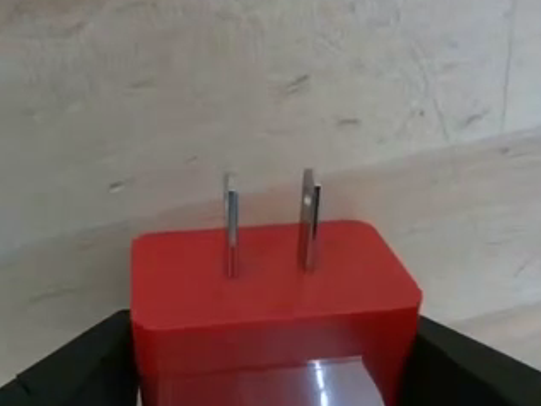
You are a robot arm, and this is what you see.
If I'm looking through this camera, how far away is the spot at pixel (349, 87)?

0.093 m

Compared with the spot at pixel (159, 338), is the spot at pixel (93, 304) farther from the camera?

yes

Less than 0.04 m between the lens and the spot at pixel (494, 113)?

no

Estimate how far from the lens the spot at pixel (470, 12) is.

0.092 m

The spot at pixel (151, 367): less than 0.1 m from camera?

yes

